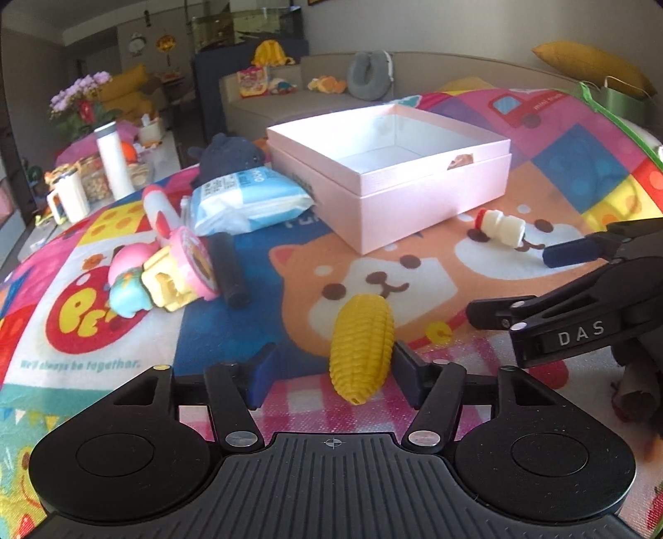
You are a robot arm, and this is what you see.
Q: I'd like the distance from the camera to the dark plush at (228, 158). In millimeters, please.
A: 295 mm
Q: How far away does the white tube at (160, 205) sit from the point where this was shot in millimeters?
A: 276 mm
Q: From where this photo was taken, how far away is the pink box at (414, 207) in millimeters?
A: 241 mm
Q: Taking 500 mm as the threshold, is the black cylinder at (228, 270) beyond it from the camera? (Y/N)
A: N
